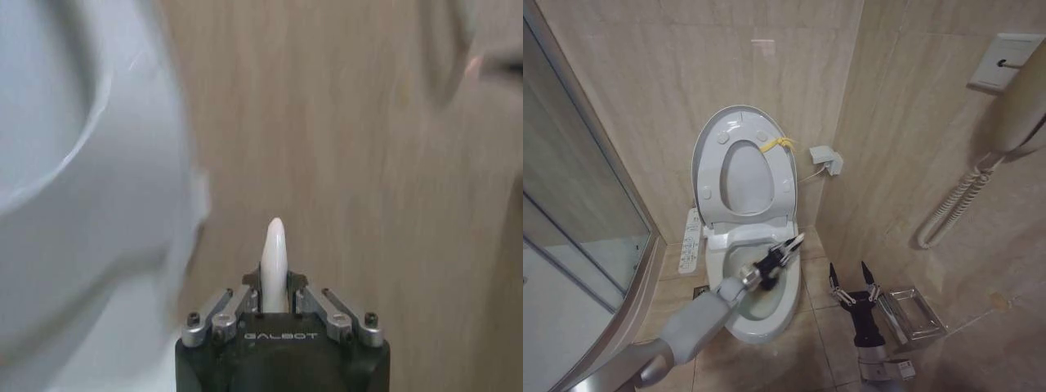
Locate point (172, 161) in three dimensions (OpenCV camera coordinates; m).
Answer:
(-0.093, -0.030, 0.273)

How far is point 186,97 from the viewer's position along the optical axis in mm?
648

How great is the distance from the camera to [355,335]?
0.451 feet

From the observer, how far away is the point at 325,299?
15.7 centimetres

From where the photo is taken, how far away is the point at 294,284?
19.5 cm

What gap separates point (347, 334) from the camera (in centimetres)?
13.1

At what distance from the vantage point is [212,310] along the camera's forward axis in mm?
150

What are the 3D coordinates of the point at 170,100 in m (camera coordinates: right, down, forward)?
(-0.098, -0.080, 0.281)

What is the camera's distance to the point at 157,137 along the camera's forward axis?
260 millimetres

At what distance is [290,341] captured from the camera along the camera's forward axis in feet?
0.425

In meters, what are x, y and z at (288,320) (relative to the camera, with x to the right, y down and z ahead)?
(0.014, 0.049, 0.146)

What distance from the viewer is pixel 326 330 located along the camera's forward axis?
0.140 meters
